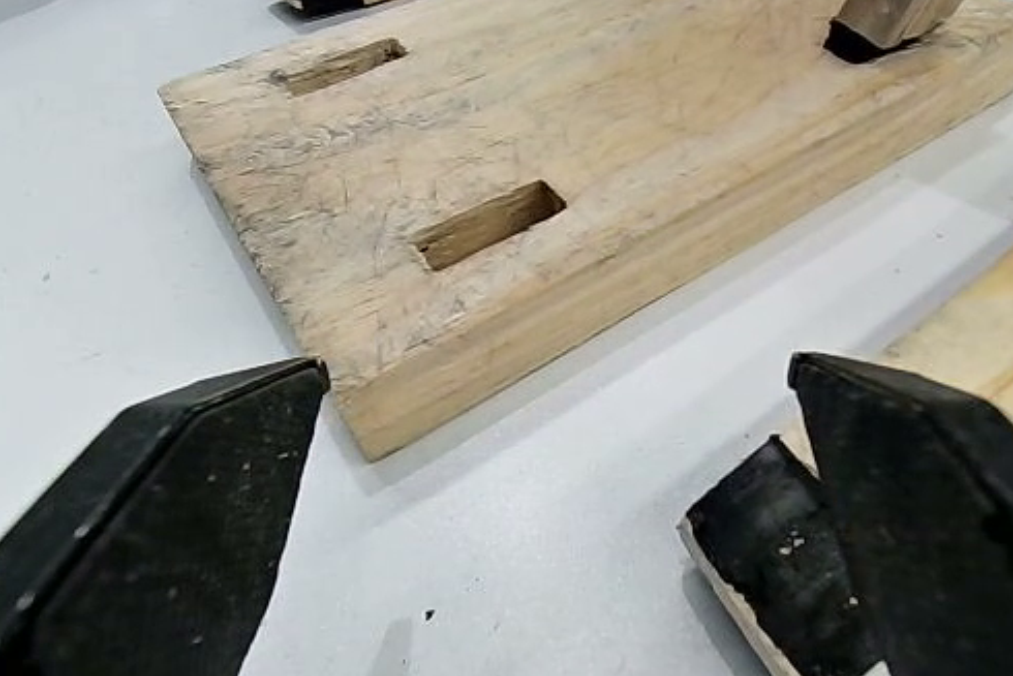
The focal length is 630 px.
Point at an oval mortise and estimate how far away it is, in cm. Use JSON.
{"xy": [350, 63], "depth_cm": 20.5}
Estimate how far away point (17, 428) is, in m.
0.16
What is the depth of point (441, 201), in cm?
15.7
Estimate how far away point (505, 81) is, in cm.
18.8
